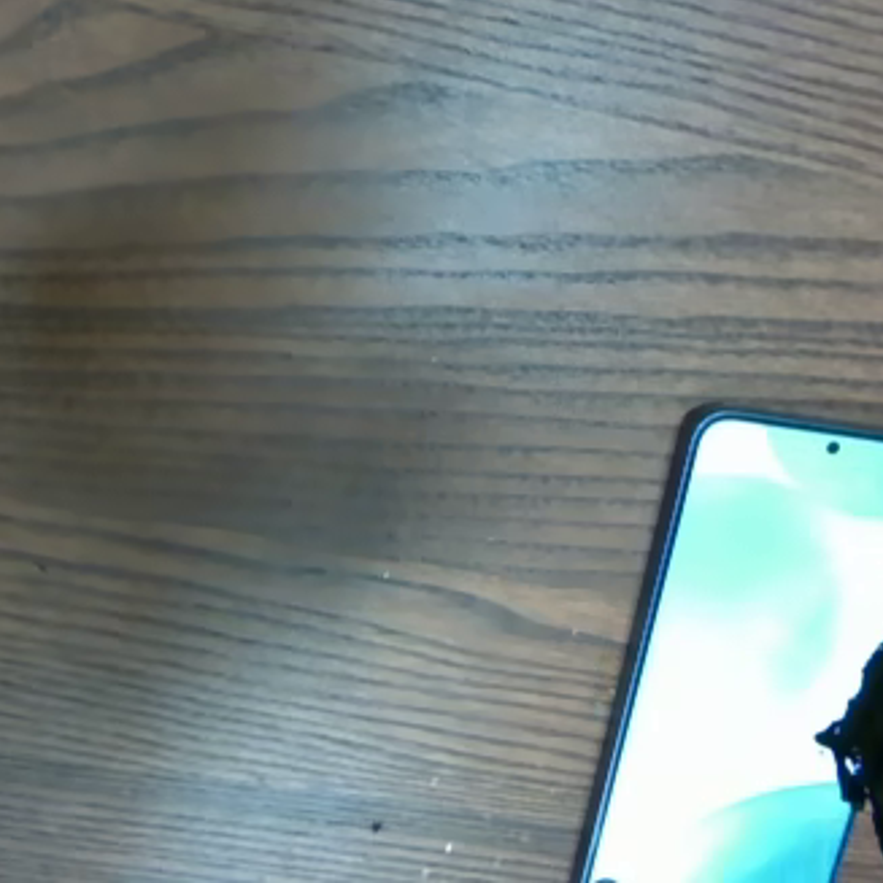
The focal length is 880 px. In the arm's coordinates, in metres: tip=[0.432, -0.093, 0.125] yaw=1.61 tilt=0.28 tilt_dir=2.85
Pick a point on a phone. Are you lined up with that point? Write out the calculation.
Phone: pixel (806, 509)
Where the gripper would land: (328, 433)
Error right in the image ~ 0.124 m
Error up in the image ~ -0.021 m
Image right, in the arm's axes = (cos(yaw), sin(yaw)) = (cos(1.61), sin(1.61)) = (-0.039, 0.999)
Image up, in the arm's axes = (-sin(yaw), cos(yaw)) = (-0.999, -0.039)
Move = error right * image right + error up * image up = 0.124 * (-0.039, 0.999) + (-0.021) * (-0.999, -0.039) = (0.016, 0.125) m
New position = tip + move = (0.432, -0.093) + (0.016, 0.125) = (0.448, 0.032) m
Length of the move = sqrt(0.016**2 + 0.125**2) = 0.126 m
Lined up (within 0.02 m)? 0.126 >= 0.02, so no
